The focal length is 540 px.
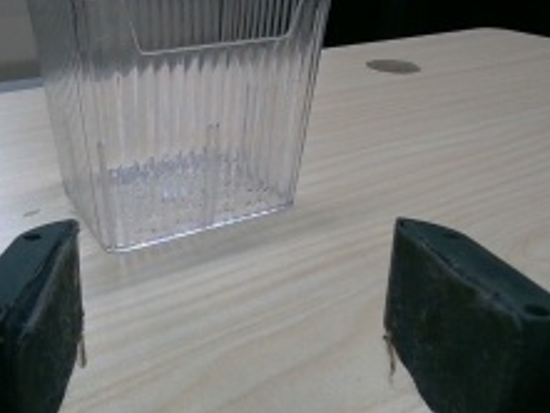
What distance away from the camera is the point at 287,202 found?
26.7 cm

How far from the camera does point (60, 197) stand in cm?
26.1

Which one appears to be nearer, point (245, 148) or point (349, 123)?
point (245, 148)

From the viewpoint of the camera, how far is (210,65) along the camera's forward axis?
0.202 m

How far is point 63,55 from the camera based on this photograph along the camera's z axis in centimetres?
19.4

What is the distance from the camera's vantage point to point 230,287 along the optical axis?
0.687 ft

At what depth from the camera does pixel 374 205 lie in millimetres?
280

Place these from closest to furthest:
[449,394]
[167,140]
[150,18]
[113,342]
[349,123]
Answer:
[449,394], [113,342], [167,140], [150,18], [349,123]

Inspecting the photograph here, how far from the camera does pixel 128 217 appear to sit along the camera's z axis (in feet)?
0.707

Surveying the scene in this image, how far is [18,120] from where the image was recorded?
34.6cm

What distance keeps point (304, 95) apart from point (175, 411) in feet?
0.465

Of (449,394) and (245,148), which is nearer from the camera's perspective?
(449,394)

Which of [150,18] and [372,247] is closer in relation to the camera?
[372,247]

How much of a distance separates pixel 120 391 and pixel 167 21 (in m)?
0.194

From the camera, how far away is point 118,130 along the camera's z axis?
0.194 metres

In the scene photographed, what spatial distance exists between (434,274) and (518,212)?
21.4 cm

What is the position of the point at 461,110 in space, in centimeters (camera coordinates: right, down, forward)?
(13.4, -7.0, 42.1)

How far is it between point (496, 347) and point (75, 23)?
0.157 meters

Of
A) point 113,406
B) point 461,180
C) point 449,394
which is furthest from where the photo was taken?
point 461,180

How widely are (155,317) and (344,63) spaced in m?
0.392

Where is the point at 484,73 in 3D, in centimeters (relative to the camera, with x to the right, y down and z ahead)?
(18.4, -11.9, 51.9)

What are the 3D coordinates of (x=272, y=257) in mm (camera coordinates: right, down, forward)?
(-2, 22, 230)

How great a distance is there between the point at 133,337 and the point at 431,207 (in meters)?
0.167
